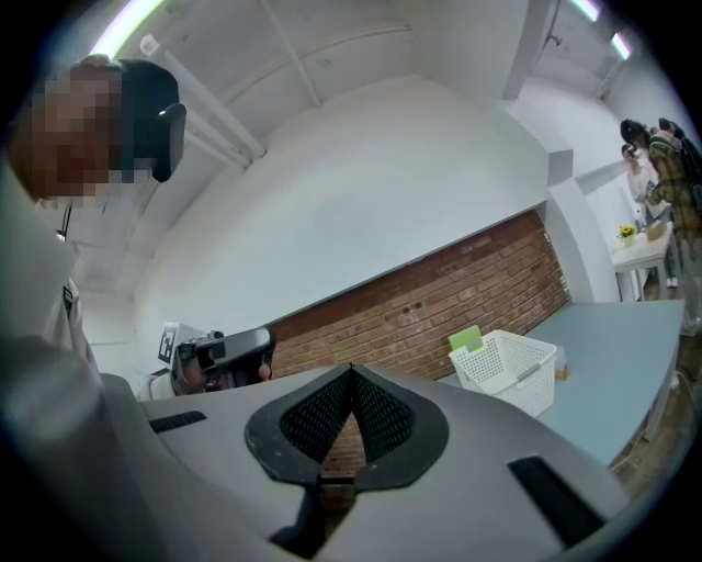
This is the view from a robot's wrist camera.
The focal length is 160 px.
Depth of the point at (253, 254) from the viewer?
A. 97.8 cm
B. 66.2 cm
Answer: A
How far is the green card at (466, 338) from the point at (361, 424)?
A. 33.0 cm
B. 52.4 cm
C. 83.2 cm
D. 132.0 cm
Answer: C
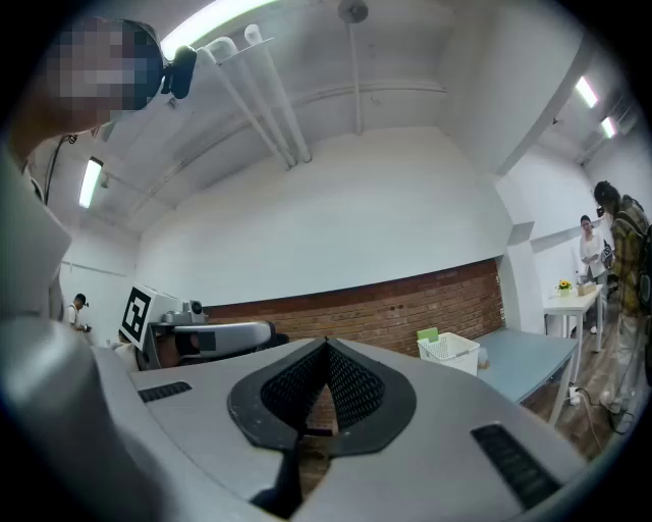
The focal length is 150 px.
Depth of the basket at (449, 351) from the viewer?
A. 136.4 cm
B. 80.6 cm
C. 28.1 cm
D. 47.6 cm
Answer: B
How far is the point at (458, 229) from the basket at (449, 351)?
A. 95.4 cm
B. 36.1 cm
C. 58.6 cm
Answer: A
